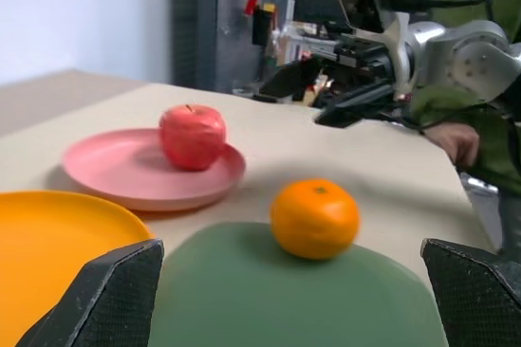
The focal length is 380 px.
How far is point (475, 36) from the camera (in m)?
0.320
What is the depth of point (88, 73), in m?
0.848
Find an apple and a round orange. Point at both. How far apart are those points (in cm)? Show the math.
Apple: pixel (193, 132), depth ≈ 41.5 cm
Round orange: pixel (314, 217), depth ≈ 29.7 cm
Offset across the image ≈ 15.1 cm
Depth offset = 41.5 - 29.7 = 11.8 cm
Distance = √(offset across the image² + depth offset²) = √(15.1² + 11.8²) = 19.2 cm
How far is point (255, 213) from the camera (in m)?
0.375
